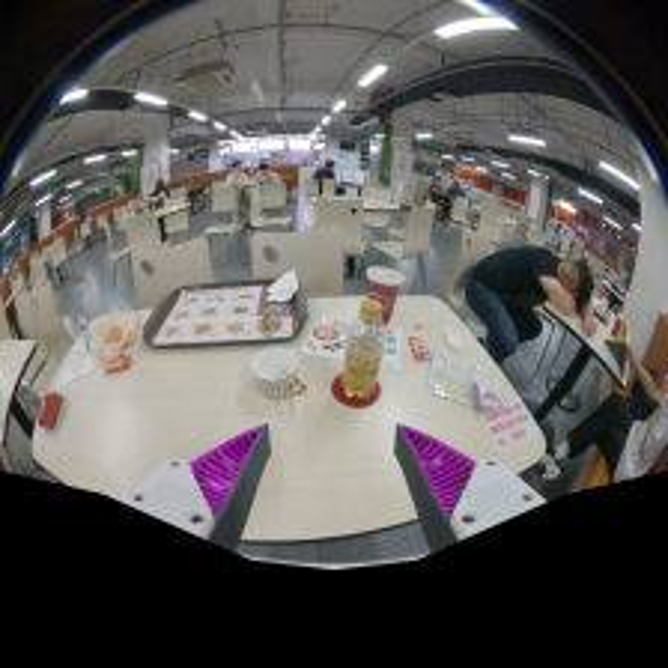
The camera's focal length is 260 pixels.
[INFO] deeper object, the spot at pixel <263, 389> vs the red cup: the red cup
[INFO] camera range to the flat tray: 62.4cm
